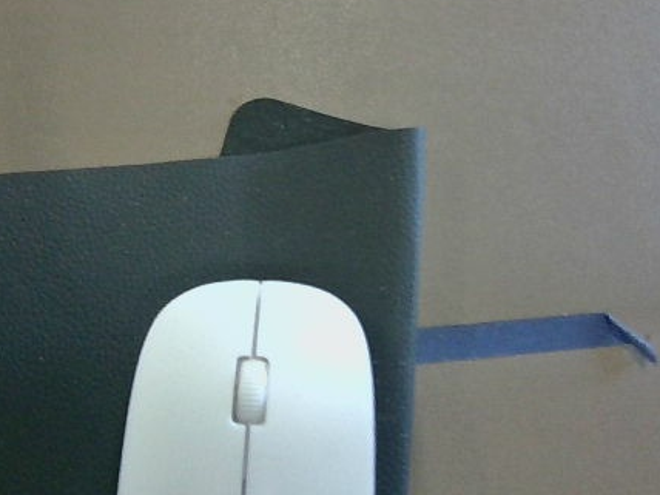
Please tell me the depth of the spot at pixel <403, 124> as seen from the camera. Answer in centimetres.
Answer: 21.3
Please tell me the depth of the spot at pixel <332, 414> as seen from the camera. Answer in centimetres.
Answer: 16.7
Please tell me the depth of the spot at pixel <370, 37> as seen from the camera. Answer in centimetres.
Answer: 21.7
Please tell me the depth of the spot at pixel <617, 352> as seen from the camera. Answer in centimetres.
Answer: 21.4
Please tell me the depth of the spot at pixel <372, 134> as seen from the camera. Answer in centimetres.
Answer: 20.2
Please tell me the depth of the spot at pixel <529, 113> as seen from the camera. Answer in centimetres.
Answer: 22.2
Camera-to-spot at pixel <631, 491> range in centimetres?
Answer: 20.8
